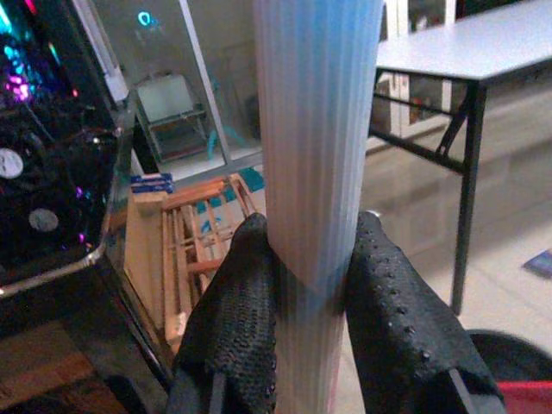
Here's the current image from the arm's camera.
- the small blue box at <151, 182> vs pixel <52, 106> farther: small blue box at <151, 182>
- pixel <97, 91> depth estimate (m): 0.857
- range to pixel <182, 242> (m): 0.824
- the small blue box at <151, 182> → pixel <303, 291> length (m): 1.138
- pixel <376, 241>-pixel <335, 141> closer to camera: pixel <335, 141>
- direct distance pixel <376, 241>–pixel <335, 141> (m): 0.031
- depth reading for pixel <303, 291> (m): 0.080
